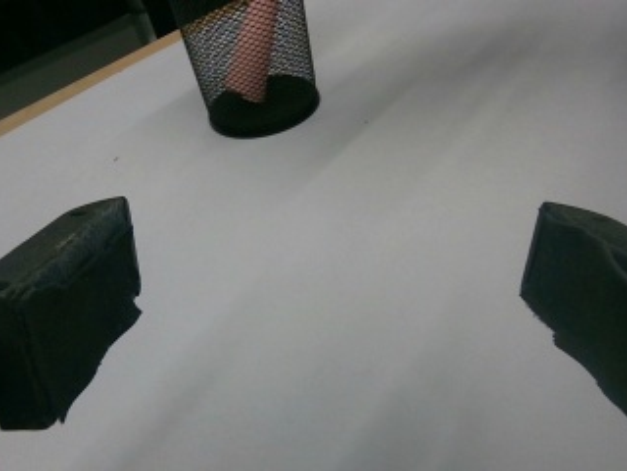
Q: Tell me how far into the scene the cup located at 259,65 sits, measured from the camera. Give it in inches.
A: The cup located at 259,65 sits about 10.5 inches away.
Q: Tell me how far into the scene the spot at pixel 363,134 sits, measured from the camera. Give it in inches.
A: The spot at pixel 363,134 sits about 10.7 inches away.
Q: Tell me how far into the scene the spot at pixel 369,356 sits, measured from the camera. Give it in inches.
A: The spot at pixel 369,356 sits about 6.4 inches away.
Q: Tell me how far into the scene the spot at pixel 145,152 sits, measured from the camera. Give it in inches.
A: The spot at pixel 145,152 sits about 11.8 inches away.
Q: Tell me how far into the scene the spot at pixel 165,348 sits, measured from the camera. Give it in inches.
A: The spot at pixel 165,348 sits about 7.0 inches away.
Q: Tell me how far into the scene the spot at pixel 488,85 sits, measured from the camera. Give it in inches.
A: The spot at pixel 488,85 sits about 11.5 inches away.
